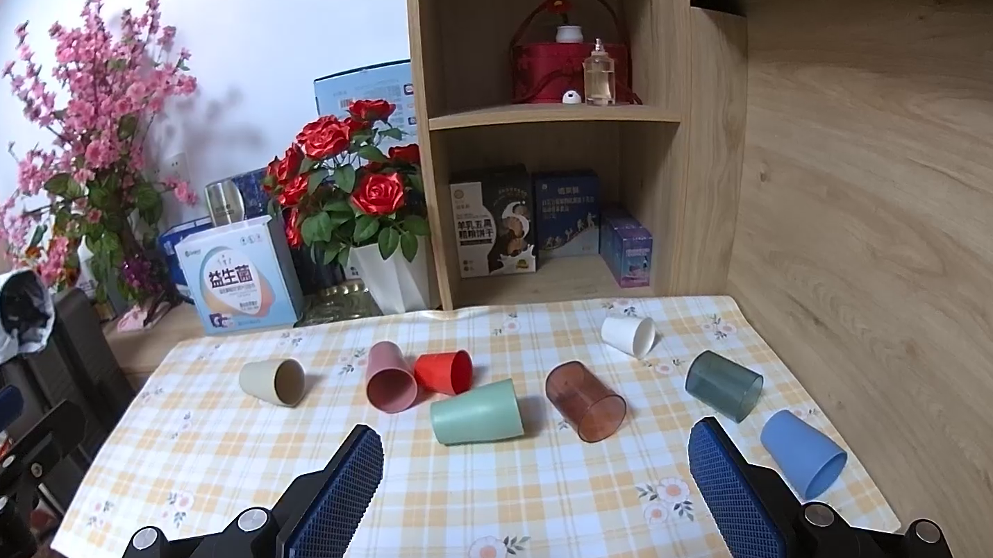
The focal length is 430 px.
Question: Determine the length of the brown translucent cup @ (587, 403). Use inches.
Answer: 4.3in

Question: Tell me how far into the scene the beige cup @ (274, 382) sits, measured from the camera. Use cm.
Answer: 53.6cm

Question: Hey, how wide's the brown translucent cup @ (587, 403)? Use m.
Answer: 0.062m

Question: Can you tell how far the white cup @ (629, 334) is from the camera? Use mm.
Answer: 631mm

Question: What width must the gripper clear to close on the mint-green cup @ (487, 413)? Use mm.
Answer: 63mm

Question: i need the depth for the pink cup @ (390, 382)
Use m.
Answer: 0.589m

